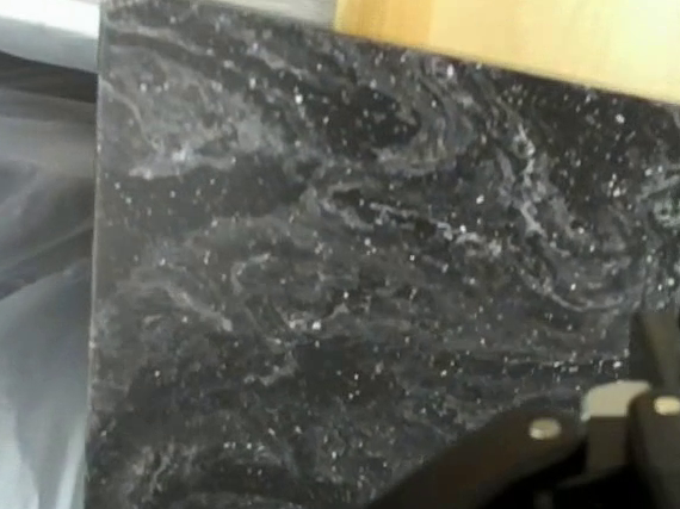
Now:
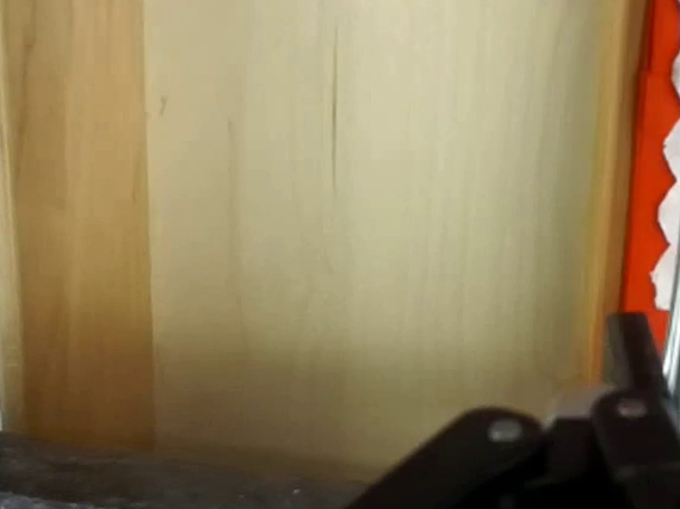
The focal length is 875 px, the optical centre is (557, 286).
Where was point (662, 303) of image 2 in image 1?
out of view
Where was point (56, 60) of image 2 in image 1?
out of view
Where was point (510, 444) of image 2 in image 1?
on the gripper
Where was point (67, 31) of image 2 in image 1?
out of view
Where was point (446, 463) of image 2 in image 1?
on the gripper
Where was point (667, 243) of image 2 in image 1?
out of view
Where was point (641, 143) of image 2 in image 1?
out of view
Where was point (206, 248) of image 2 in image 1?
out of view
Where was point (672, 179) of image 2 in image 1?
out of view
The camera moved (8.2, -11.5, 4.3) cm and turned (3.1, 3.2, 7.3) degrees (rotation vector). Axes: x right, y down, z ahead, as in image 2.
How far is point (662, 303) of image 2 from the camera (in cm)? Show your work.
Match in image 1: out of view, so can't triangulate
Depth ~ 35.1 cm
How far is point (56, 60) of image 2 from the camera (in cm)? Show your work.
Match in image 1: out of view, so can't triangulate
Depth ~ 32.5 cm
